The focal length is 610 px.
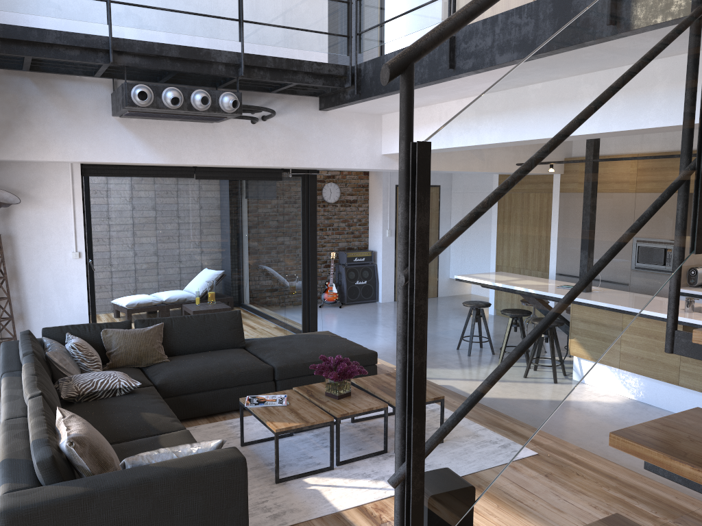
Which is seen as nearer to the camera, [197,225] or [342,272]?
[197,225]

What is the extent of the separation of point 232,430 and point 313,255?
3.11m

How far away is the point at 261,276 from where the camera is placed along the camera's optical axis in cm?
723

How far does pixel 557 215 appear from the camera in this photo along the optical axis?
117 cm

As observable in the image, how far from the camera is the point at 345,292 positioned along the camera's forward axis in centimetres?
1073

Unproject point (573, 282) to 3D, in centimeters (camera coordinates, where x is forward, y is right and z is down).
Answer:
(122, 45, 2)

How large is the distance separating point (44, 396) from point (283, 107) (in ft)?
13.1

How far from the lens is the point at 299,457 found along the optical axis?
4.10 metres

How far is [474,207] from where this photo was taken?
107cm

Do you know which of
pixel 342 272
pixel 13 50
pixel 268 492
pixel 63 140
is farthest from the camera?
pixel 342 272

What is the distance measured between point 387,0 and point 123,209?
143 inches

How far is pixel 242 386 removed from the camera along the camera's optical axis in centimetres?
493

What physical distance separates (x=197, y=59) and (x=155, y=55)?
0.35 meters

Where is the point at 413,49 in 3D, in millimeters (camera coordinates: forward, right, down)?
(1011, 103, -371)

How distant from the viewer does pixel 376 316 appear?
985cm

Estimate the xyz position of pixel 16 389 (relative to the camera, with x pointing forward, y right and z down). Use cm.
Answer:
(370, -204, 71)

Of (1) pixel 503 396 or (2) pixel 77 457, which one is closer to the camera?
(1) pixel 503 396

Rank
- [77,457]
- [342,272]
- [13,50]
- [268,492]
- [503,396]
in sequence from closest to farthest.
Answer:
[503,396] < [77,457] < [268,492] < [13,50] < [342,272]

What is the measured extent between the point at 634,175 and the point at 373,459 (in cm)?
319

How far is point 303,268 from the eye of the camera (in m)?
7.32

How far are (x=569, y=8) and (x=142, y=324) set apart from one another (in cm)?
403

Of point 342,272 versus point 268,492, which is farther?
point 342,272

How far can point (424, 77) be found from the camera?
16.2ft
